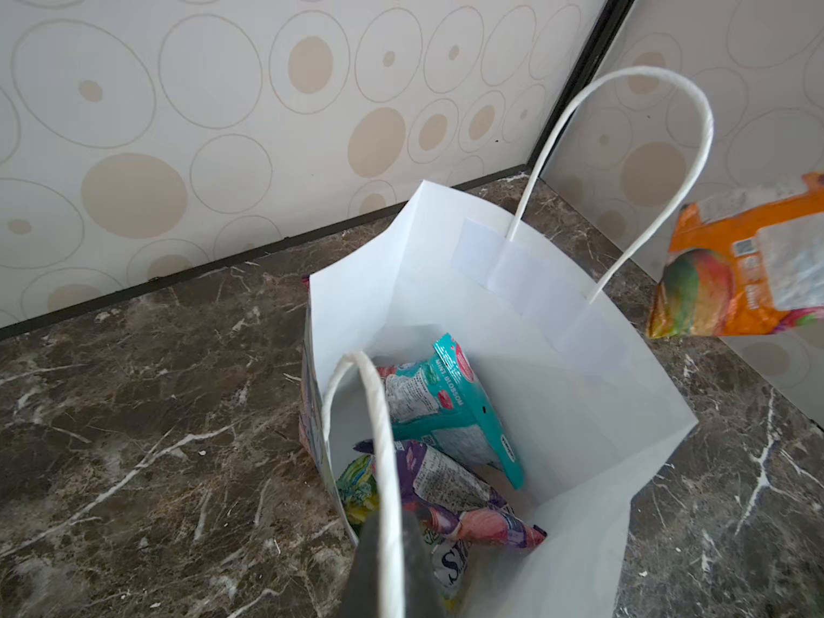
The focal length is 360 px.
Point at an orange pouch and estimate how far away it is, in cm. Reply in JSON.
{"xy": [791, 253], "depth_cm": 24.4}
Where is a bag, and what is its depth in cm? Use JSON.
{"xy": [460, 271], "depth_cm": 25.5}
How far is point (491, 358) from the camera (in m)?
0.28
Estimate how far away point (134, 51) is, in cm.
33.2
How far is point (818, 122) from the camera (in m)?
0.48
